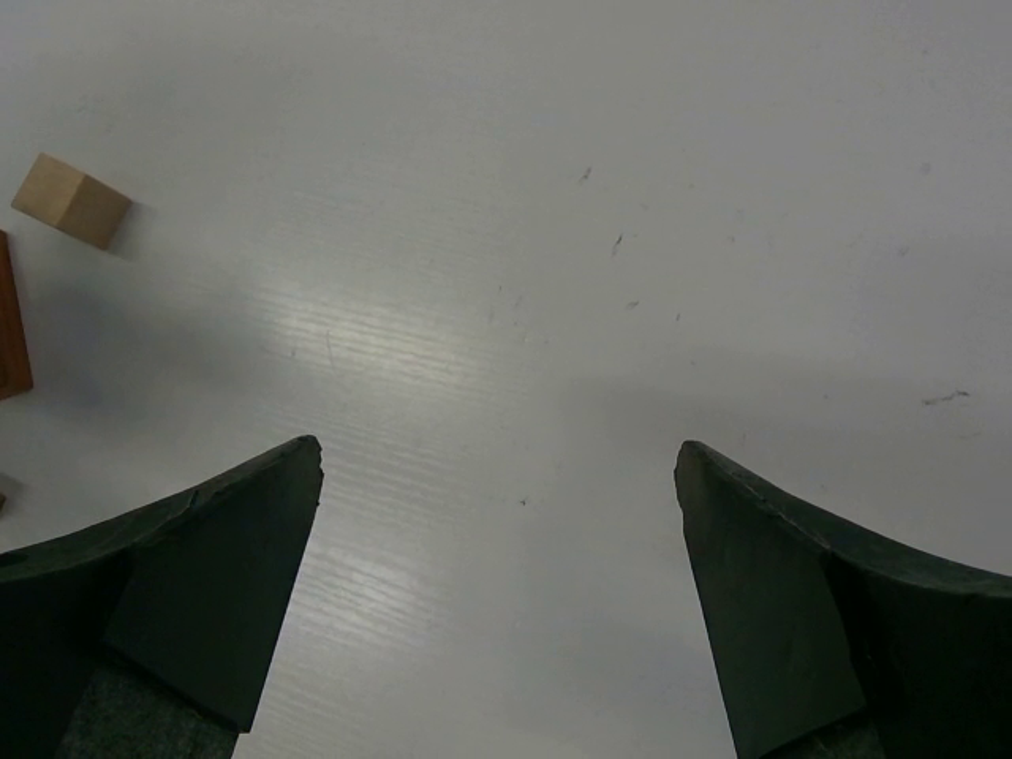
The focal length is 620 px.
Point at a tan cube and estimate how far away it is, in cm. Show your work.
Pixel: (71, 200)
Endpoints: (59, 229), (86, 174)
Apparent span = √((86 − 59)² + (229 − 174)²) = 61 px
True span ≈ 2.9 cm
Depth = focal length × true span ÷ apparent span = 620 × 2.9 ÷ 61 = 29.5 cm
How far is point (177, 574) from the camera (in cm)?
8.9
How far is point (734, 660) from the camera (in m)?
0.107
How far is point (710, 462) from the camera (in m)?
0.123
